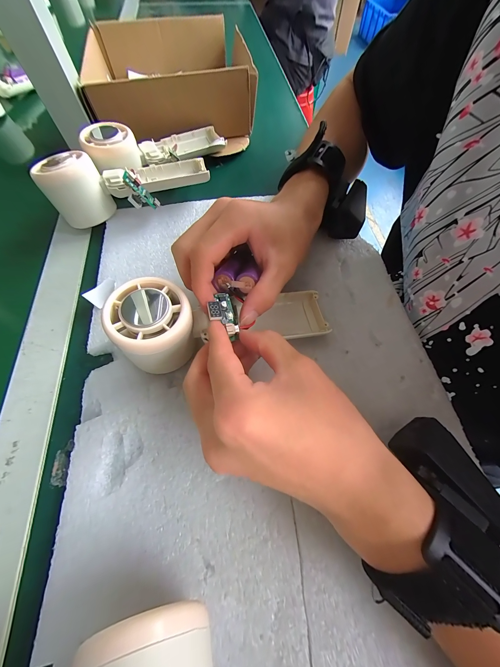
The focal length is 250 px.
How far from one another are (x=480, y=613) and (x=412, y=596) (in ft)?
0.08

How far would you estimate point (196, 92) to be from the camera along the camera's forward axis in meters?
0.30

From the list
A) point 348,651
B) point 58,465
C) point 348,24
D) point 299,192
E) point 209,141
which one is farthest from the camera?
point 348,24

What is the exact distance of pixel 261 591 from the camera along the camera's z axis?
14.1 centimetres

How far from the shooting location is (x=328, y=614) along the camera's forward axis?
136 millimetres

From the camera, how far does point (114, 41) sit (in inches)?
14.65

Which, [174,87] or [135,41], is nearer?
[174,87]

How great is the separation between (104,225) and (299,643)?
36.0 cm

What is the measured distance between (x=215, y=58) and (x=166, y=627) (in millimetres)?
691

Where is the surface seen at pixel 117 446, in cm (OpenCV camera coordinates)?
(-9.5, 8.1, 17.7)

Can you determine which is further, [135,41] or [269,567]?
[135,41]

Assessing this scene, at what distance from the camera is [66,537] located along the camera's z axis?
150mm

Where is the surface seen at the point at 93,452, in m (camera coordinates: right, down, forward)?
(-0.109, 0.083, 0.172)

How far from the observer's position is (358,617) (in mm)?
136

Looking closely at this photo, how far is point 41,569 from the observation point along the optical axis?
0.480 feet

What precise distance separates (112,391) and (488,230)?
0.996 feet

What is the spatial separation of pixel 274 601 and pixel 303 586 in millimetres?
18

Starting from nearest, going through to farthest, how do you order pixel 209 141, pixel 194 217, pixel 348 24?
pixel 194 217 → pixel 209 141 → pixel 348 24

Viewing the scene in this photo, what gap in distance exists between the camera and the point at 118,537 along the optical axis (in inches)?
5.95

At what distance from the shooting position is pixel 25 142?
0.44m

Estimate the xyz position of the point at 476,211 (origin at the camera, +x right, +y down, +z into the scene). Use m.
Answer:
(0.167, -0.090, 0.182)

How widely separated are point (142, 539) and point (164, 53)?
617 mm

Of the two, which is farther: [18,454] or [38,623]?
[18,454]
